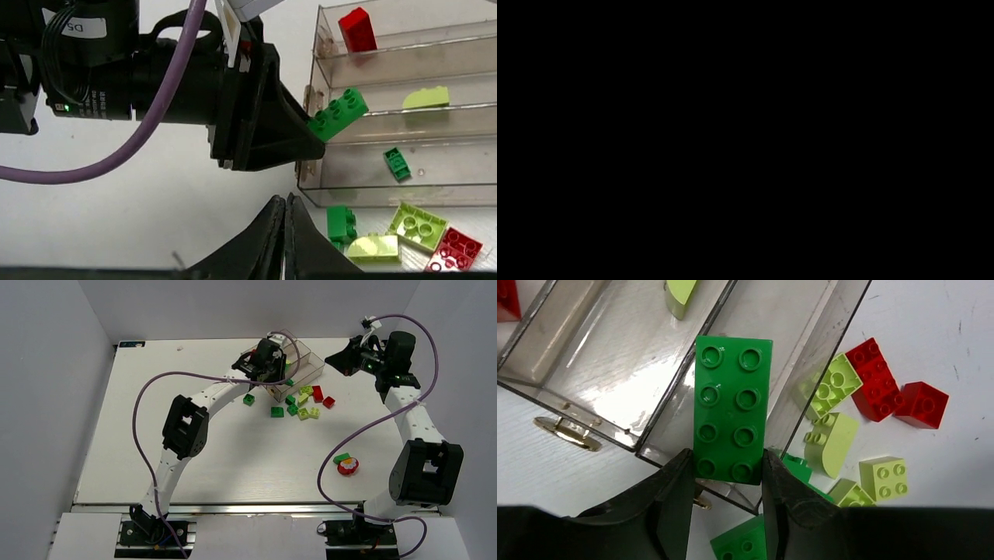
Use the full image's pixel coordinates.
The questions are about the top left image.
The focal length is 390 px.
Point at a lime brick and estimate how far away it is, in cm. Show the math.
Location: (425, 97)
Endpoints: (404, 99), (449, 96)
Span in pixels = sqrt((449 - 404)^2 + (99 - 96)^2) = 45 px
Actual span: about 4.5 cm
Depth = focal length * actual span / span in pixels = 390 * 4.5 / 45 = 39.0 cm
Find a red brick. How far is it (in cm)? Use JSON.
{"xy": [357, 28], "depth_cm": 44.9}
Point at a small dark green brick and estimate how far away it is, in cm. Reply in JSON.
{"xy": [396, 164], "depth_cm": 40.0}
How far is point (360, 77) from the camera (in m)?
0.46
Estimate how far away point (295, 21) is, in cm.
56.7
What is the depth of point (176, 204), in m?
0.49
